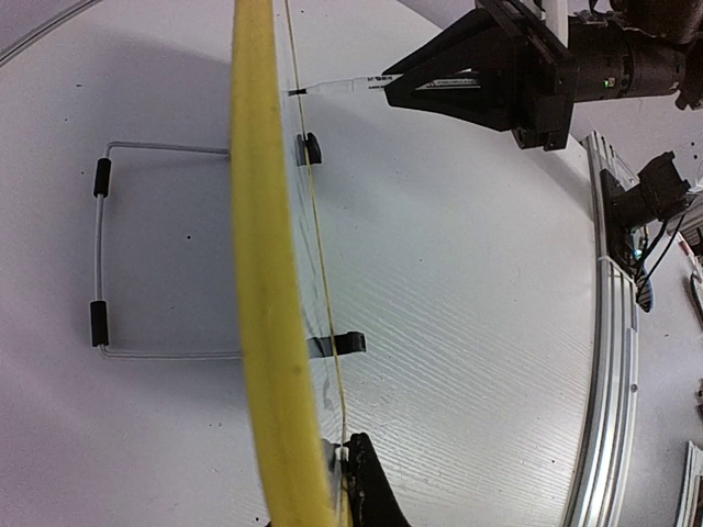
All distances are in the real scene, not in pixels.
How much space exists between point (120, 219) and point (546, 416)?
0.402m

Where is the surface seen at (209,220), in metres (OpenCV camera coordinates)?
(-0.094, -0.026, 0.253)

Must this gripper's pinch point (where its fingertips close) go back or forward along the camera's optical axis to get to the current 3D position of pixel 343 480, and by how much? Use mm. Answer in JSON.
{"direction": "back", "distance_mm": 20}

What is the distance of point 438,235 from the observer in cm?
33.0

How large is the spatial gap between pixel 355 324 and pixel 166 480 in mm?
167

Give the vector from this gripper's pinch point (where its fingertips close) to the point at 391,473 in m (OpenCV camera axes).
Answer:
(0.034, 0.101, 0.137)

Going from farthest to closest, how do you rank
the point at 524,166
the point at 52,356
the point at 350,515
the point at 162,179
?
the point at 524,166 > the point at 162,179 > the point at 52,356 > the point at 350,515

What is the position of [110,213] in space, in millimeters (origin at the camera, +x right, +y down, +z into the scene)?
(-161, -30, 225)

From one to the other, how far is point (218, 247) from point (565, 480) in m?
0.388

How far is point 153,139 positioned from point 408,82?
19.5 cm

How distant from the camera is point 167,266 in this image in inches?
9.01

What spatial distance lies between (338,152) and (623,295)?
43.3 cm

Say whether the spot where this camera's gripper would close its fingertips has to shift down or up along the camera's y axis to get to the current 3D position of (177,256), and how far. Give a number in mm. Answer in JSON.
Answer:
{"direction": "up", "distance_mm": 52}

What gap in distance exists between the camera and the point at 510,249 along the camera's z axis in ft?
1.194

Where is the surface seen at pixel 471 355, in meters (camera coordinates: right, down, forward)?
(0.109, 0.083, 0.294)

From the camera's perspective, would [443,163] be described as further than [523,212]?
No

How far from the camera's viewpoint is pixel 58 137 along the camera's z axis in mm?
225

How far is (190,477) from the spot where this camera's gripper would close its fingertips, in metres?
0.151

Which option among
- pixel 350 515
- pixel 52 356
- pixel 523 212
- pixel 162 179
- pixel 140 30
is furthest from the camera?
pixel 523 212

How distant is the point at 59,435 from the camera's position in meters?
0.161

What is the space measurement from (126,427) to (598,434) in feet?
1.436

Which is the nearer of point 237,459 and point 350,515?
point 350,515

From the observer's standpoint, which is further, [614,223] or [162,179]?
[614,223]

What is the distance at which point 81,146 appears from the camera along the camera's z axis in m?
0.232

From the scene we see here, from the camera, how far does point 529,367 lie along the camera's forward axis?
0.316 m

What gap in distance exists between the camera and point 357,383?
24.9cm

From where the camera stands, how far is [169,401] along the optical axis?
0.650 feet
